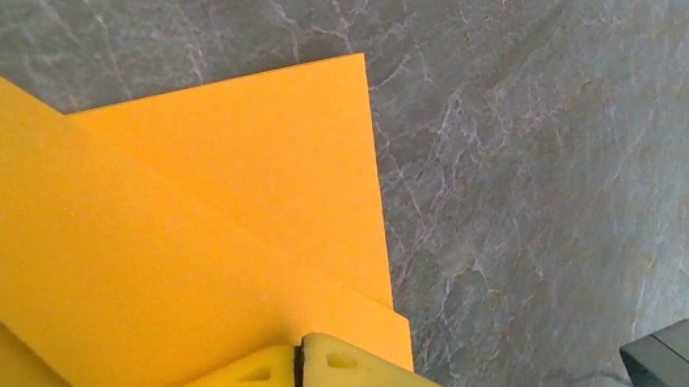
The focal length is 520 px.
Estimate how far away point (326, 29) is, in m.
0.099
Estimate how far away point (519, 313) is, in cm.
17.0
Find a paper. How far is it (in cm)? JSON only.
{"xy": [146, 290], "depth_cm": 7.4}
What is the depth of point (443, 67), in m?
0.128
